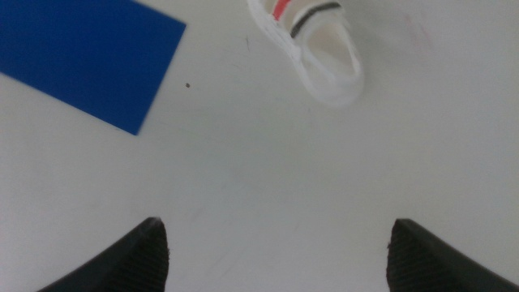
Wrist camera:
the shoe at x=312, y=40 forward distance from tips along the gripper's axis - 21.6cm
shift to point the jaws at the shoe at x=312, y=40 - 3.6cm to the right and 4.6cm up
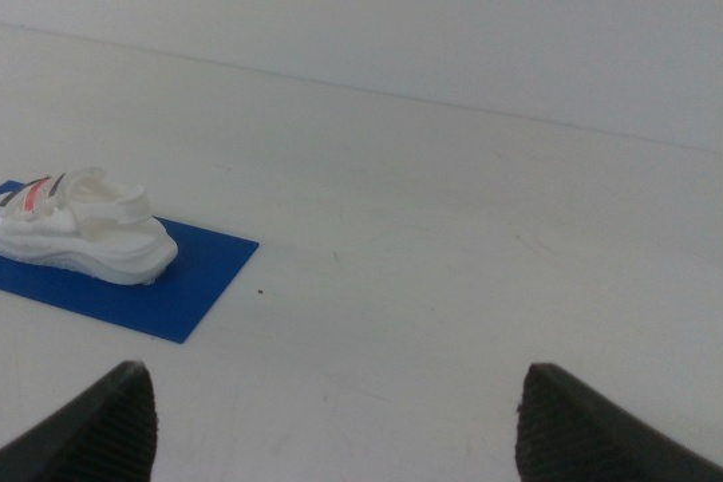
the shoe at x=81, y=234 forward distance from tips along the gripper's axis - 21.5cm
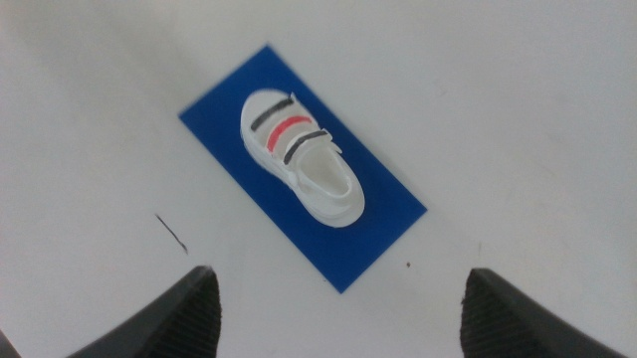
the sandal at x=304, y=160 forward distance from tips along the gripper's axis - 21.6cm
